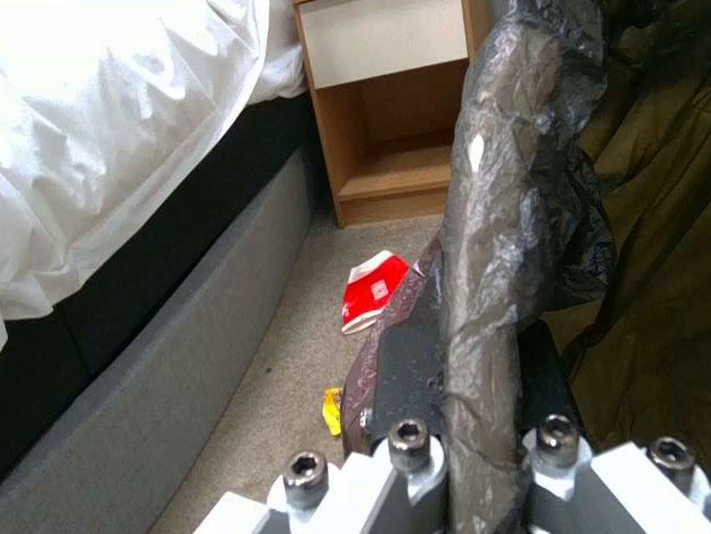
- Checking: how far is the surface at (348, 294) from my camera right now?
- roughly 117.9 cm
- When you look at this picture and think about how far things are from the camera, which would you say is nearer, the surface at (36, 263) or the surface at (232, 429)?
- the surface at (36, 263)
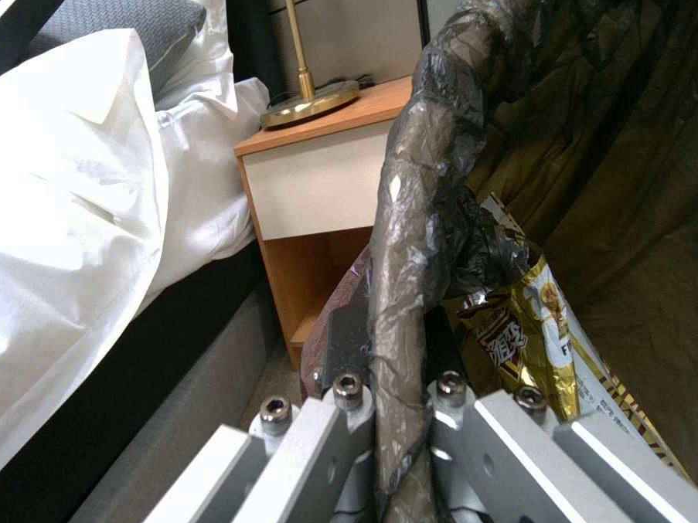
- Checking: how far is the surface at (293, 28) from my camera right now?
- roughly 78.7 cm
- When you look at this picture and think about how far things are from the camera, which would you say is nearer, the surface at (201, 171) or the surface at (120, 381)?
- the surface at (120, 381)
